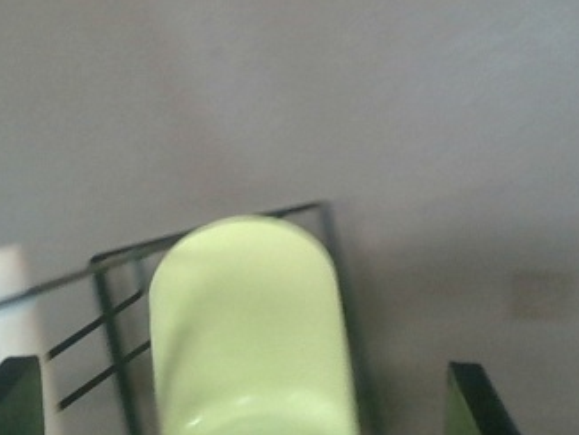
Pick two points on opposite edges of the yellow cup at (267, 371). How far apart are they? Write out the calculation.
Actual span ≈ 5.3 cm
Edge pixels: (153, 383), (349, 364)
Span in the image = √((349 − 153)² + (383 − 364)²) = 197 px
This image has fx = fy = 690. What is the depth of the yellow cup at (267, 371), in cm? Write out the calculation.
Distance = focal length × actual span ÷ span in the image = 690 × 5.3 ÷ 197 = 18.6 cm
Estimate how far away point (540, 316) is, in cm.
32.3
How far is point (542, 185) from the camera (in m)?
0.33
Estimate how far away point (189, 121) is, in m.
0.37
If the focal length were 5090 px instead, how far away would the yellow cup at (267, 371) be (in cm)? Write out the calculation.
Distance = focal length × actual span ÷ span in the image = 5090 × 5.3 ÷ 197 = 136.9 cm
